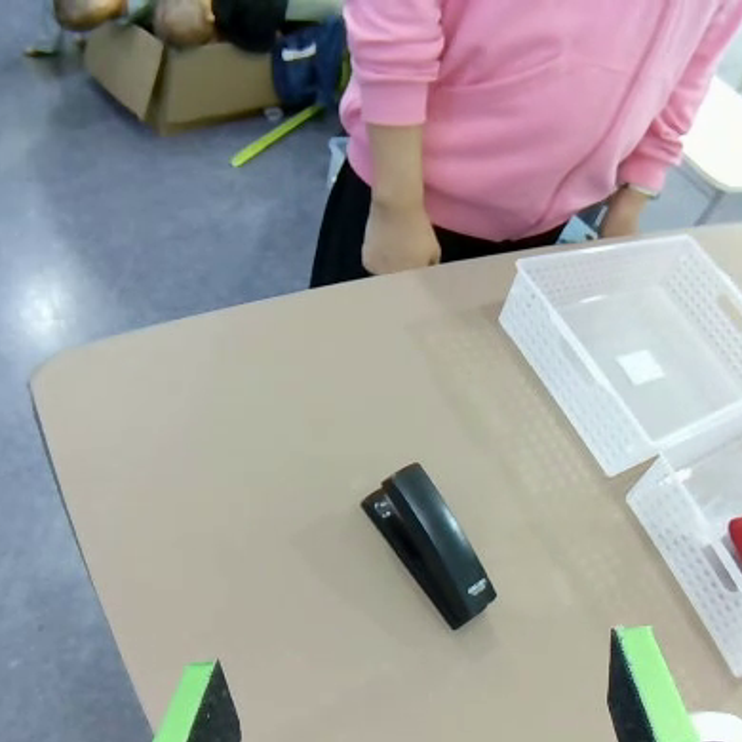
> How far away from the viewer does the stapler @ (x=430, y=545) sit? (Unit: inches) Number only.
18.3
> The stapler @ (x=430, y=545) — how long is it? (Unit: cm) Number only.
11.2
